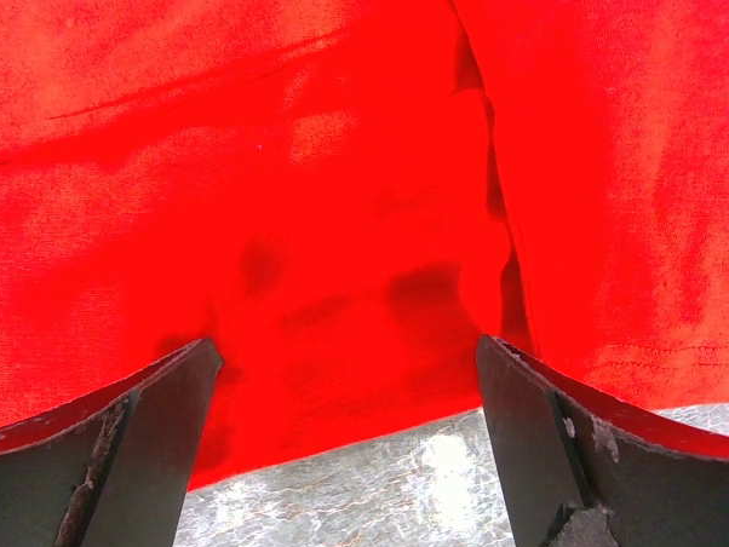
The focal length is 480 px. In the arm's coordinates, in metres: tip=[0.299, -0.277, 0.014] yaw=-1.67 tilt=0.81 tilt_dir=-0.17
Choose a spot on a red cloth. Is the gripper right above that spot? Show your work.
Red cloth: at (262, 176)
Spot straight below the gripper: (342, 351)
Error right in the picture ≈ -0.023 m
Error up in the picture ≈ 0.053 m
Picture right, in the arm's axes = (cos(yaw), sin(yaw)) = (cos(-1.67), sin(-1.67)) = (-0.099, -0.995)
Picture up, in the arm's axes = (-sin(yaw), cos(yaw)) = (0.995, -0.099)
Move = error right × picture right + error up × picture up = -0.023 × (-0.099, -0.995) + 0.053 × (0.995, -0.099) = (0.055, 0.018) m
Target = tip + move = (0.299, -0.277) + (0.055, 0.018) = (0.354, -0.259) m
Length of the move = √(0.055² + 0.018²) = 0.058 m
Lined up (within 0.02 m)? 0.058 ≥ 0.02, so no
